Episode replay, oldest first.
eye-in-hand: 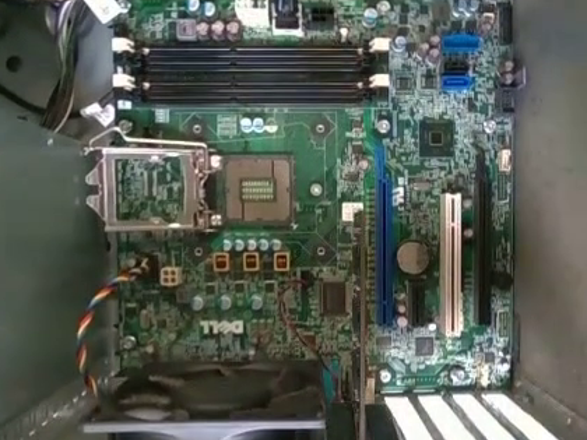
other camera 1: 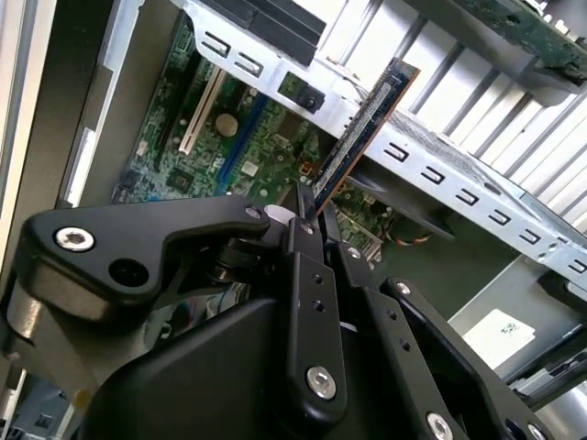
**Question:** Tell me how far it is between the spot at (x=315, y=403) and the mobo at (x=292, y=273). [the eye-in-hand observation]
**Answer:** 12.8 centimeters

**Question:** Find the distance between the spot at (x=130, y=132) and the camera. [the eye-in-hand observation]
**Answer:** 34.3 centimeters

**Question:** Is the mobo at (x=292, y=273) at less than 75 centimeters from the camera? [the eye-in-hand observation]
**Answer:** yes

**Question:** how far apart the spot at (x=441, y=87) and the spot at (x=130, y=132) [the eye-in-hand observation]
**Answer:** 19.1 centimeters

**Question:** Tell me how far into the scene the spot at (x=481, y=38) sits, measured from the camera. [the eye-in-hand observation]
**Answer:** 33.9 centimeters

